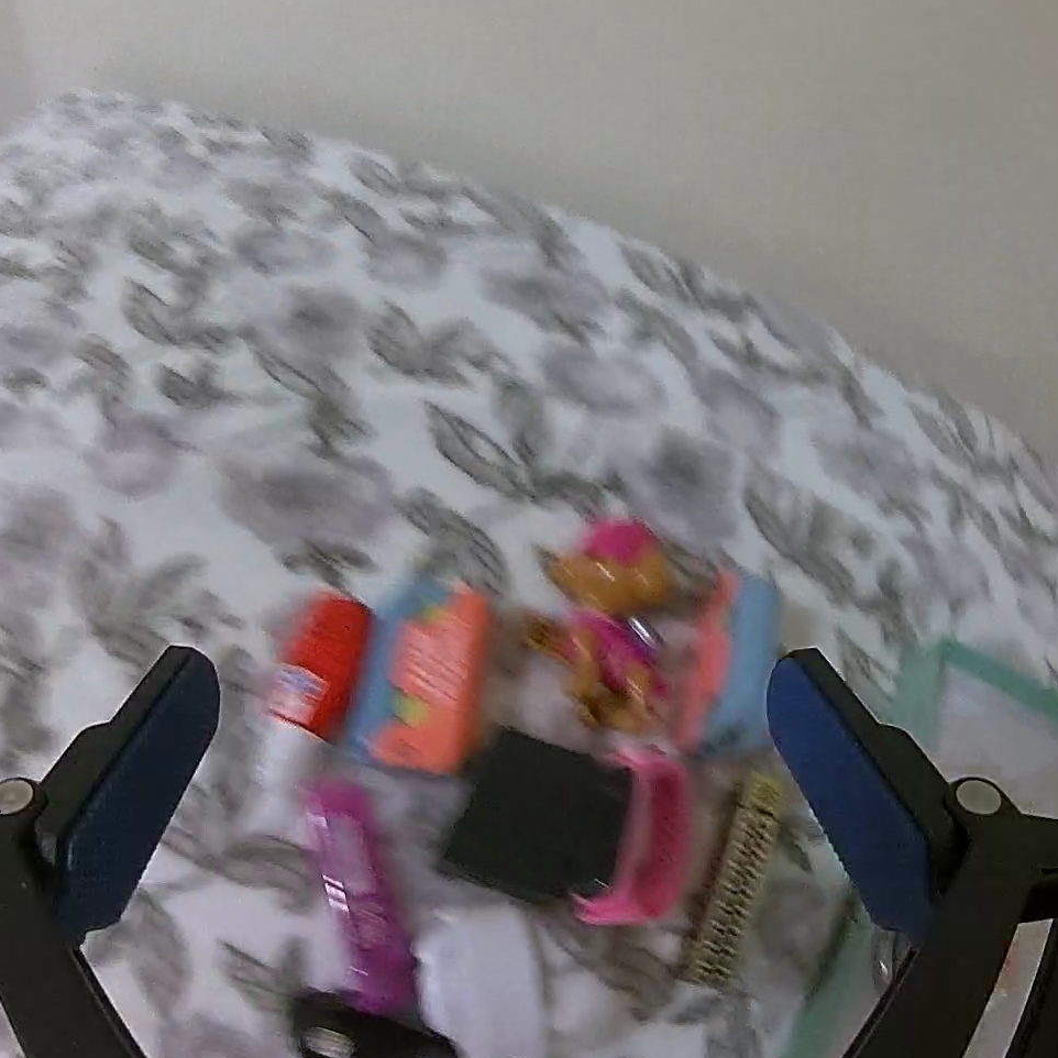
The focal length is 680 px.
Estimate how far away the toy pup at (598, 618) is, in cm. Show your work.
Actual span: about 7.6 cm
Endpoints: (589, 725), (608, 520)
Span in the image = sqrt((608 - 589)^2 + (725 - 520)^2) = 206 px
Distance from the camera = focal length * actual span / span in the image = 680 * 7.6 / 206 = 25.1 cm
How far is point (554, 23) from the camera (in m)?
0.376
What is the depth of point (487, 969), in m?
0.174
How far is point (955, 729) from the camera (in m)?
0.236
